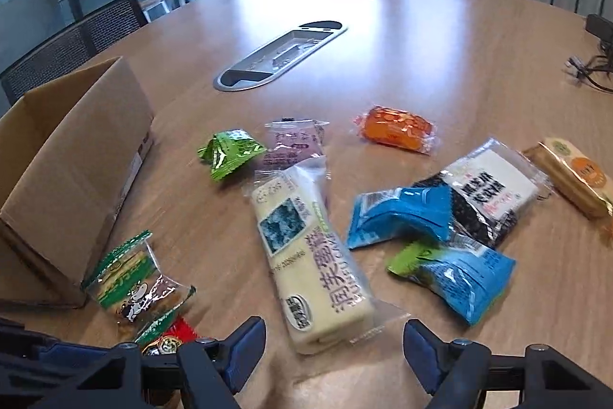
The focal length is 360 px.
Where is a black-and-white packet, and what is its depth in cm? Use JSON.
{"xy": [490, 192], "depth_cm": 21.5}
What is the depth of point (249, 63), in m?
0.42
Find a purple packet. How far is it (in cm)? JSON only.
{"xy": [293, 147], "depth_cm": 25.8}
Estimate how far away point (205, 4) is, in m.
0.75
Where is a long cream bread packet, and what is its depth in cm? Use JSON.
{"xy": [310, 258], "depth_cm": 18.2}
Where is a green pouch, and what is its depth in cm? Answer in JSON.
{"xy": [229, 151], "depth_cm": 26.0}
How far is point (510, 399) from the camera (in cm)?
15.0
